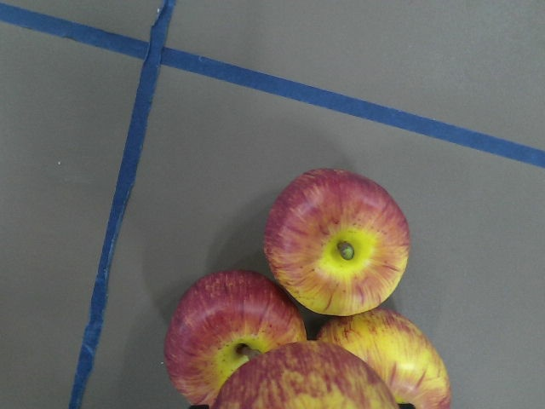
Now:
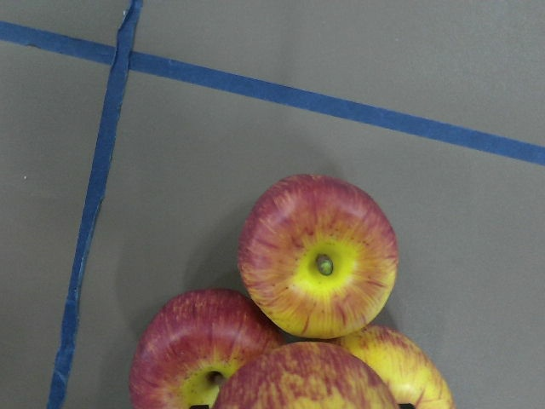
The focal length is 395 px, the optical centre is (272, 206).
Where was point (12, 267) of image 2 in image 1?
[45, 247]
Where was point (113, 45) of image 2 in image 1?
[146, 40]
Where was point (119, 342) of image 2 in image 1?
[145, 319]
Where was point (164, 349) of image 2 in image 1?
[201, 323]
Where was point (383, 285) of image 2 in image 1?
[397, 269]
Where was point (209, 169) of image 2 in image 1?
[233, 160]
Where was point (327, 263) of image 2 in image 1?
[349, 249]
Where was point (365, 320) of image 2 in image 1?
[380, 299]
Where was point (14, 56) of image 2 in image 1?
[51, 47]
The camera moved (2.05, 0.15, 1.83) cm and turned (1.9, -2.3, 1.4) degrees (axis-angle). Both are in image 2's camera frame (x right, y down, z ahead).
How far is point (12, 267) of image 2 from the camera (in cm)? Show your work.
Match in image 1: (45, 247)
Lens distortion: small
With the camera's turn undone = (45, 247) rotated by (-1.9, 2.3, -1.4) degrees = (66, 265)
Disparity in x = 66 − 12 = 54 px
Pixels from centre = 66 − 272 = -206 px
Depth = (focal length × move right − pixels from centre × move ahead) / disparity = (395 × 2.05 − (-206) × 1.83) / 54 = (809.75 − (-376.98)) / 54 = 1186.73 / 54 = 22.0 cm
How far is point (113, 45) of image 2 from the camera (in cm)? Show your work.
Match in image 1: (146, 40)
Lens distortion: small
With the camera's turn undone = (146, 40) rotated by (-1.9, 2.3, -1.4) degrees = (161, 60)
Disparity in x = 161 − 113 = 48 px
Pixels from centre = 161 − 272 = -111 px
Depth = (focal length × move right − pixels from centre × move ahead) / disparity = (395 × 2.05 − (-111) × 1.83) / 48 = (809.75 − (-203.13)) / 48 = 1012.88 / 48 = 21.1 cm
